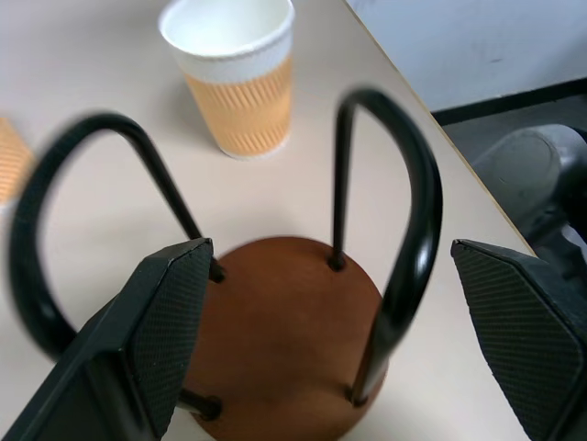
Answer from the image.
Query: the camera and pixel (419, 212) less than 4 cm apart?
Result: nope
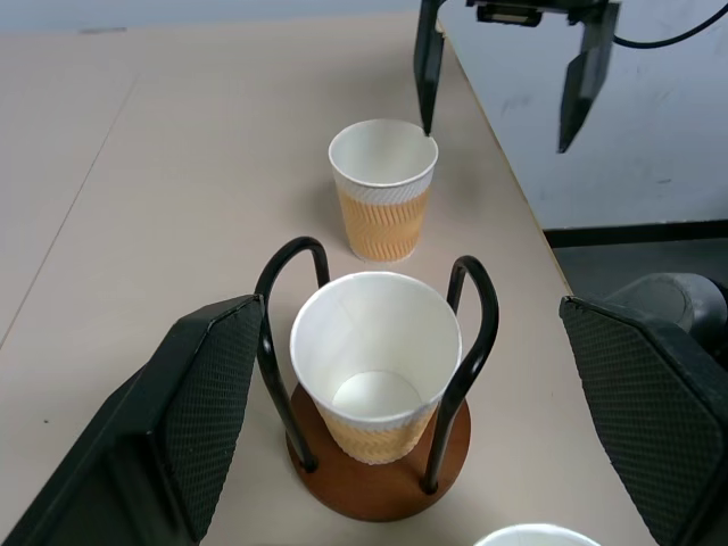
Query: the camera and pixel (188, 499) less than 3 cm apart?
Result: nope
